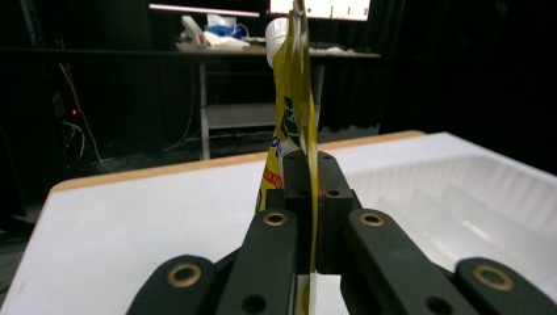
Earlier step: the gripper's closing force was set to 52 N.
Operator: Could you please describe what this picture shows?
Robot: A black robotic gripper holds a yellow package upright over a white table, with a white plastic tray to the right and a cluttered desk in the dark background.
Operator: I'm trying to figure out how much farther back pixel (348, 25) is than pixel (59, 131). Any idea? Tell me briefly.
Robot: 2.6 feet, approximately.
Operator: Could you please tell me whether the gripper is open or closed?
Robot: The gripper is closed on an item.
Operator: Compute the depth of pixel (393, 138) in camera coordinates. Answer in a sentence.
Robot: That's 2.2 feet.
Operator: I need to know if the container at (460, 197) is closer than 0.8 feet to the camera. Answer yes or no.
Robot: no
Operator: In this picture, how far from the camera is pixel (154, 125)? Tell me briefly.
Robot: 4.8 feet or so.
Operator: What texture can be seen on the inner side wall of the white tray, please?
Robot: Vertical ridges
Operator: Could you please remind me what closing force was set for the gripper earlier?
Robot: 52 N
